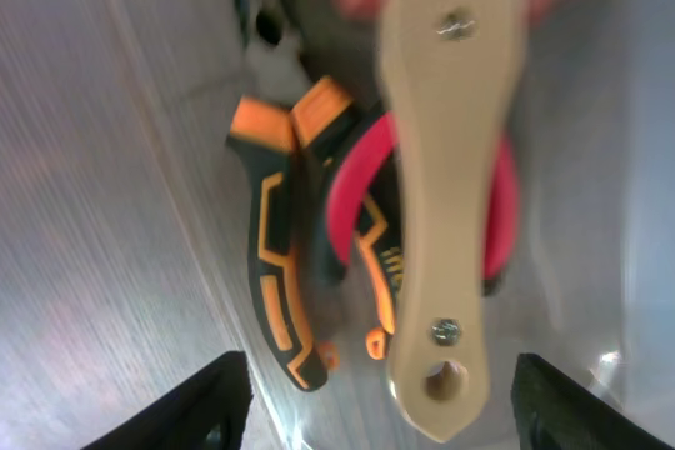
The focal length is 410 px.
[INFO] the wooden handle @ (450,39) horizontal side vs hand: right
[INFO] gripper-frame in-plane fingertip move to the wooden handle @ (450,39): right by 0.02 meters and up by 0.07 meters
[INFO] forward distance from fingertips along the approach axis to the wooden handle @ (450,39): 0.04 meters
